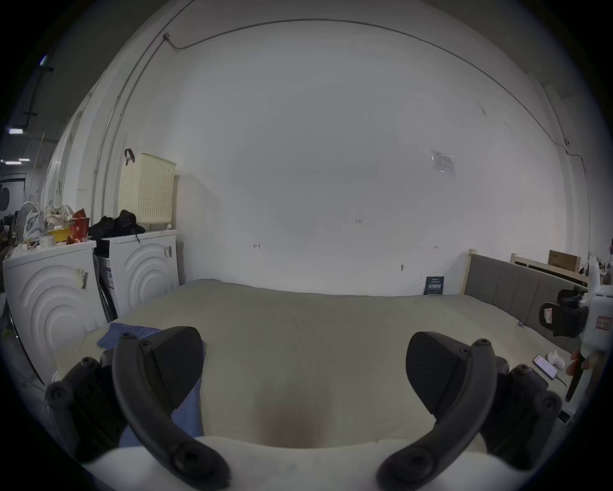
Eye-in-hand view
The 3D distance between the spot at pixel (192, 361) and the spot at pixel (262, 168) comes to 118.4 centimetres.
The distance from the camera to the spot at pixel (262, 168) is 108.4 centimetres.
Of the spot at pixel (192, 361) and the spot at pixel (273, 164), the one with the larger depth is the spot at pixel (273, 164).
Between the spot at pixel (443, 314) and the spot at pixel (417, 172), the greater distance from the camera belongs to the spot at pixel (417, 172).
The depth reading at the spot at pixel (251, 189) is 110.5 centimetres.
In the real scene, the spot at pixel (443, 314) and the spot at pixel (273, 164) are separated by 134.6 centimetres, point to point.
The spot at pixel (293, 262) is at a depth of 114.9 centimetres.
